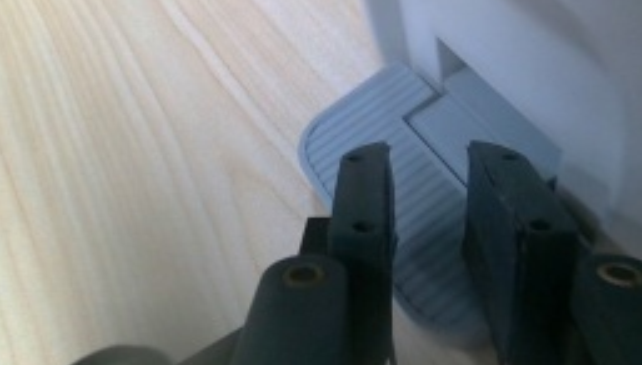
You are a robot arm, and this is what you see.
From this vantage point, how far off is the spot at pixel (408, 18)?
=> 12.2 cm
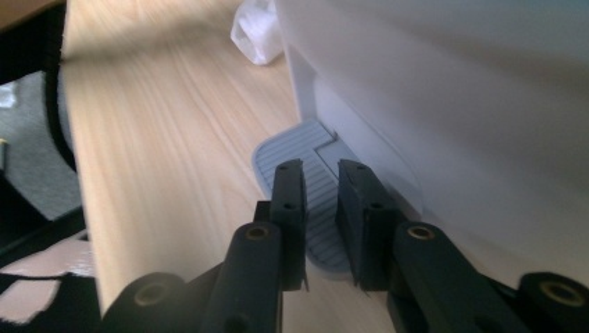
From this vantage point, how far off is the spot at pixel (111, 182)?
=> 17.3 cm
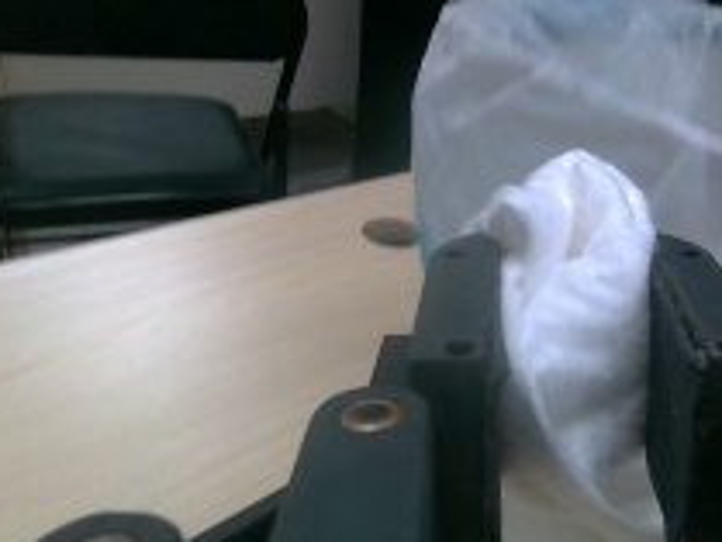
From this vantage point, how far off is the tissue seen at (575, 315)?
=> 9.1 cm
